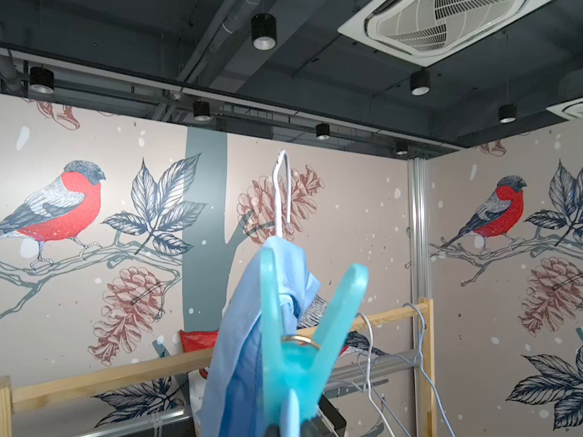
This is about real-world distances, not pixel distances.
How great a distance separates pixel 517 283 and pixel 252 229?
0.617m

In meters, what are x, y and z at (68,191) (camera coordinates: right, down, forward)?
(-0.381, -0.041, 0.581)

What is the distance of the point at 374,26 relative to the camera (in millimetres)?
2466

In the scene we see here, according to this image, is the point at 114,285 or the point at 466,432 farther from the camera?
the point at 466,432

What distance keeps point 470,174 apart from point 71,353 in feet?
3.130

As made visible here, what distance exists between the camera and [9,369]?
513 mm

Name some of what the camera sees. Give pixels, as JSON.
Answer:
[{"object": "teal clothespin", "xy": [302, 348]}]

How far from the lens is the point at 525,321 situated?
0.783 metres

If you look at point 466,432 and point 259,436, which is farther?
point 466,432

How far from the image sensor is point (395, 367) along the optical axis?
91.1 cm

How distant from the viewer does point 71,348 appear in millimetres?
564

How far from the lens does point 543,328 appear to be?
0.754 metres

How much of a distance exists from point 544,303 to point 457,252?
0.222 metres

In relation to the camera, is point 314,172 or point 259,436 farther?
point 314,172

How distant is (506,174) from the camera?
83.1 centimetres

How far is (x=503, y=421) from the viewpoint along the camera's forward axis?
811 millimetres

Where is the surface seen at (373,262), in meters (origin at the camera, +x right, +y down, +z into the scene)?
(0.221, 0.115, 0.948)

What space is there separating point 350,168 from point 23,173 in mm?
698
